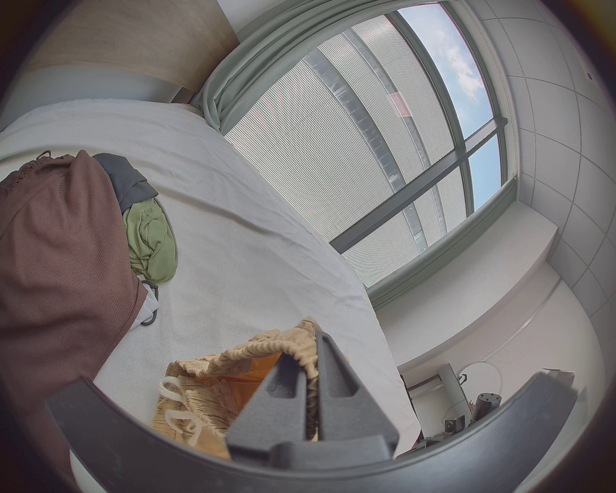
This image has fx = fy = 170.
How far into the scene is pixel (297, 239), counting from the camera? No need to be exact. 85 cm.
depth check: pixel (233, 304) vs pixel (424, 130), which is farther Pixel (424, 130).
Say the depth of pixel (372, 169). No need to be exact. 124 cm.
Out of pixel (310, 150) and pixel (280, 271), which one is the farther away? Pixel (310, 150).
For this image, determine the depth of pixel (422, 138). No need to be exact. 110 cm.
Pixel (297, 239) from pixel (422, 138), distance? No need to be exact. 141 cm.
